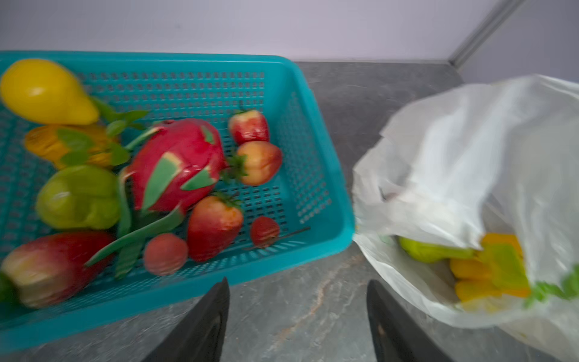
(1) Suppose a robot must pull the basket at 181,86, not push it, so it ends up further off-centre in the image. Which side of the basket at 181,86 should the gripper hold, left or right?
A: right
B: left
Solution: B
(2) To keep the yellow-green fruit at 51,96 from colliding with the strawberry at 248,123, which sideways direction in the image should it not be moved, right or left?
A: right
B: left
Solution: A
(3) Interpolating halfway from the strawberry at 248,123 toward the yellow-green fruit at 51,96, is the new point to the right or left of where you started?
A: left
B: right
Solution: A
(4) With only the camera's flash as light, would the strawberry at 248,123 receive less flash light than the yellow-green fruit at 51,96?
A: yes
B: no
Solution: A
